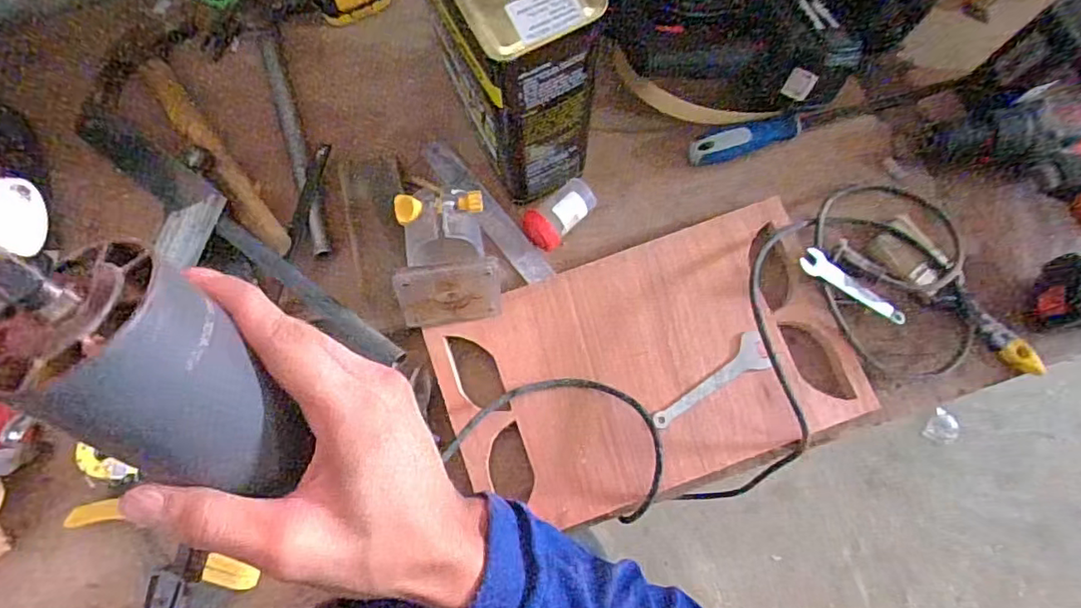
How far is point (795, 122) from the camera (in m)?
0.59
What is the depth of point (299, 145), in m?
0.61
